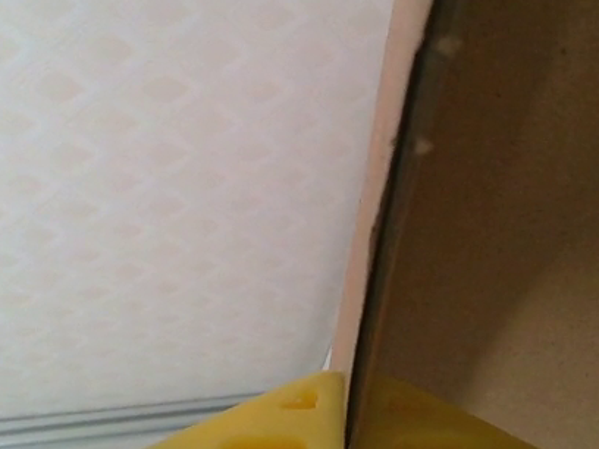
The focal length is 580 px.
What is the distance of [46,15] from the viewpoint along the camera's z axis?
1.199 feet

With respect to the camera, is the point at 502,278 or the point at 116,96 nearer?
the point at 502,278

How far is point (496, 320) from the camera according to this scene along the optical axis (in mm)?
127

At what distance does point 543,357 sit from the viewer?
134 mm

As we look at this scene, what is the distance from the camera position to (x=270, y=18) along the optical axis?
0.394 metres

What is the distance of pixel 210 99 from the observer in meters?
0.438

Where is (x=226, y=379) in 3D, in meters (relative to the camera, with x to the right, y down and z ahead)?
(-0.097, 0.210, 0.812)

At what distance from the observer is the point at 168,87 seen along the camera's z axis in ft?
1.388

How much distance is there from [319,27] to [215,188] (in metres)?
0.177

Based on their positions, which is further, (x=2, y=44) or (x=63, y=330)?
(x=63, y=330)

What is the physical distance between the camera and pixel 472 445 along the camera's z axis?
7.0 cm

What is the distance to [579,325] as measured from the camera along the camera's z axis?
12.8 cm

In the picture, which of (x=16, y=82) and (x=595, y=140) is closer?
(x=595, y=140)

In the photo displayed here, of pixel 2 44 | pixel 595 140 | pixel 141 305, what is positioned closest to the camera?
pixel 595 140

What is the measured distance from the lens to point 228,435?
0.243 ft

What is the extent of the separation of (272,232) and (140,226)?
125 millimetres

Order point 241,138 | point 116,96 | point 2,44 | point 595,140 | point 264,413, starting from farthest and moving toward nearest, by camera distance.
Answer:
point 241,138 > point 116,96 > point 2,44 > point 595,140 > point 264,413

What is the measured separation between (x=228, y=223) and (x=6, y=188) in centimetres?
18.6

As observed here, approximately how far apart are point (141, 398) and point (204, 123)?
0.491 meters

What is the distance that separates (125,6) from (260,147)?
160mm

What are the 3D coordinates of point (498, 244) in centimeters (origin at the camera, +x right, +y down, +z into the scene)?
(4.0, 0.4, 11.4)

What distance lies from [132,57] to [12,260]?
0.247 metres

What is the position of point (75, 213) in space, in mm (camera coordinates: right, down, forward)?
(-190, -10, 507)
